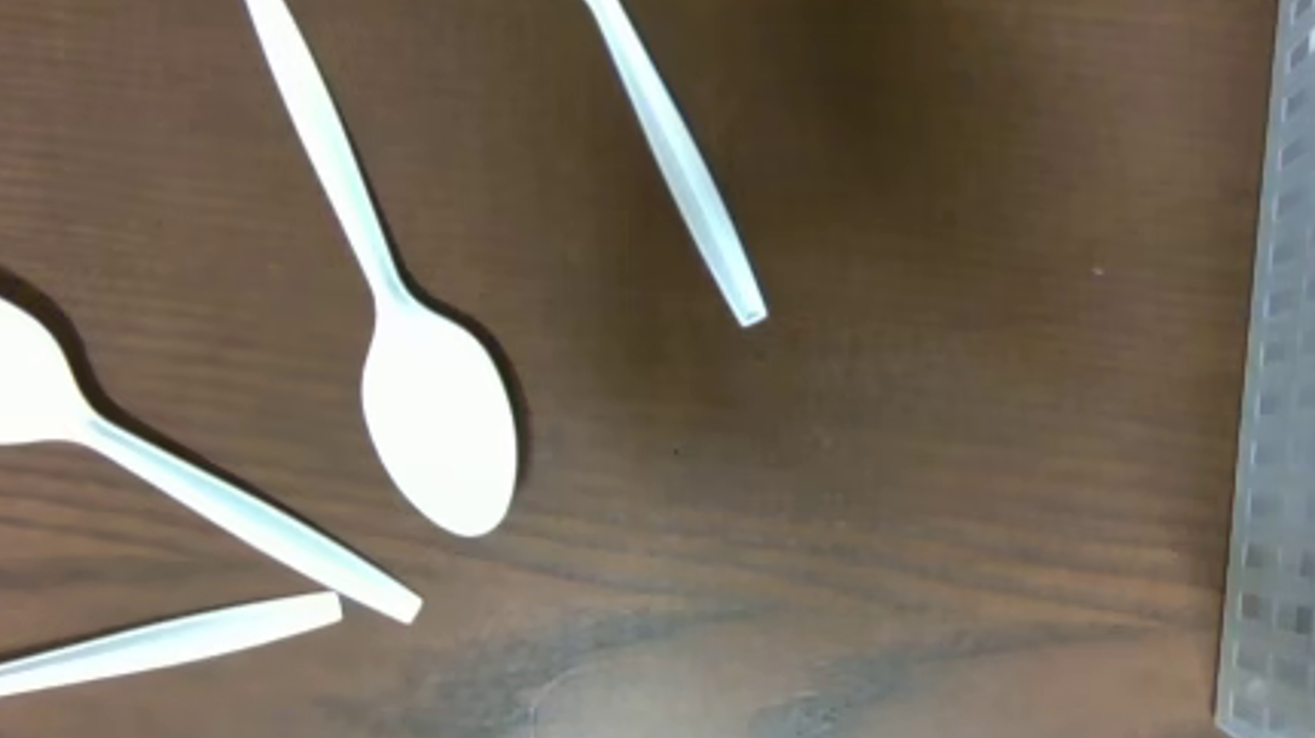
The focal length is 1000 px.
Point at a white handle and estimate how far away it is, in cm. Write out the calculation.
Position in the image: (230, 507)
Endpoints: (89, 432), (416, 610)
Apparent size = sqrt((416 - 89)^2 + (610 - 432)^2) = 372 px
True size: about 10.2 cm
Distance = focal length * true size / apparent size = 1000 * 10.2 / 372 = 27.4 cm
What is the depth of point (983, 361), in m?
0.28
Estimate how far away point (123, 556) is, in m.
0.27
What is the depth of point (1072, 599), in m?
0.28
